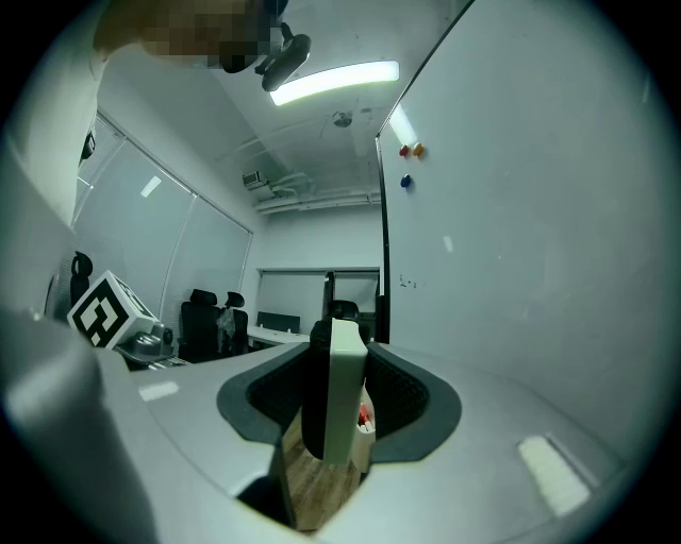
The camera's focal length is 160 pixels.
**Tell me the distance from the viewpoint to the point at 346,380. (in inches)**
3.2 in.

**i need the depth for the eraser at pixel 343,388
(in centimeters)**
8.2 cm.

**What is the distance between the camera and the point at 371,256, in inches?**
93.3 in.

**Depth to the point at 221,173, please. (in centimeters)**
191.5 cm.

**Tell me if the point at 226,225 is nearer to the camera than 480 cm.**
Yes.

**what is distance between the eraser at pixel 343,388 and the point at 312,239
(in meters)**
2.692 m.

